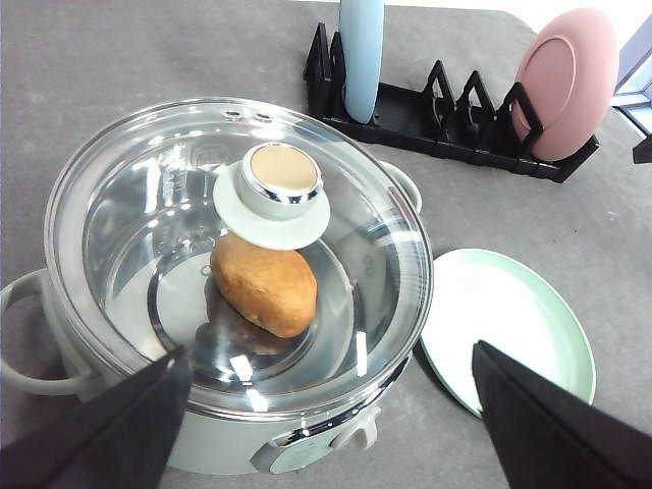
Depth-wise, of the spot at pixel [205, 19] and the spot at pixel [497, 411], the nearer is the spot at pixel [497, 411].
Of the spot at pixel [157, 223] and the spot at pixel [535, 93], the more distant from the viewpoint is the spot at pixel [535, 93].
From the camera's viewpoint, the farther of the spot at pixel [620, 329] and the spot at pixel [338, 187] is the spot at pixel [620, 329].
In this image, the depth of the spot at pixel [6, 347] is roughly 34.1 centimetres.
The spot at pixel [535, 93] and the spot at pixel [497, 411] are 65.2 centimetres apart.
